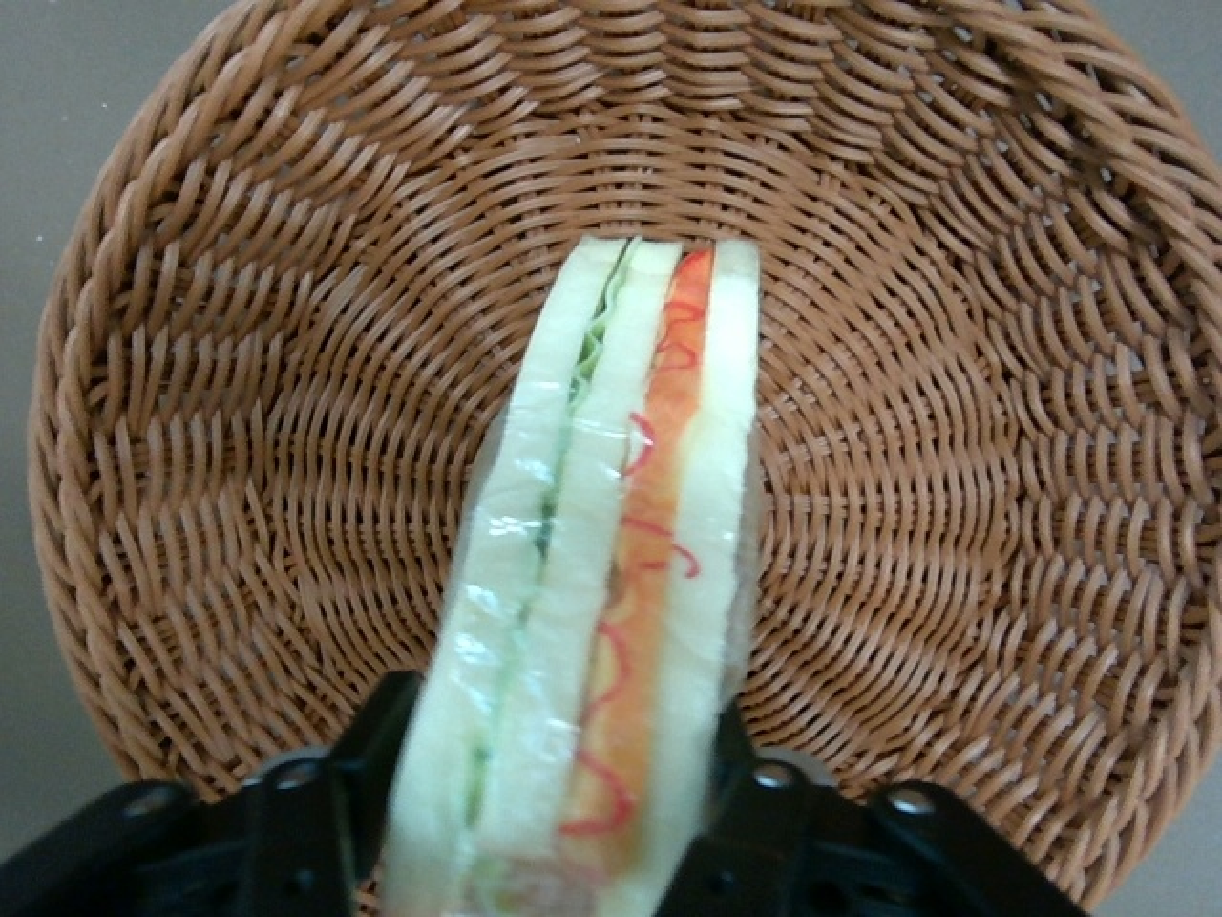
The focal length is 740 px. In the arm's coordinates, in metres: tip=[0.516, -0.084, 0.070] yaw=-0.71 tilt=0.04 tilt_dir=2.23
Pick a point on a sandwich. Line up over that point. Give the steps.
Sandwich: at (600, 593)
Where the gripper would land: (561, 705)
Error right in the picture ≈ 0.011 m
Error up in the picture ≈ 0.033 m
Picture right, in the arm's axes = (cos(yaw), sin(yaw)) = (cos(-0.71), sin(-0.71)) = (0.758, -0.652)
Picture up, in the arm's axes = (-sin(yaw), cos(yaw)) = (0.652, 0.758)
Move = error right × picture right + error up × picture up = 0.011 × (0.758, -0.652) + 0.033 × (0.652, 0.758) = (0.030, 0.018) m
Goal = tip + move = (0.516, -0.084) + (0.030, 0.018) = (0.546, -0.066) m
Length of the move = √(0.030² + 0.018²) = 0.035 m
Lined up to begin with (within 0.02 m)? 0.035 ≥ 0.02, so no
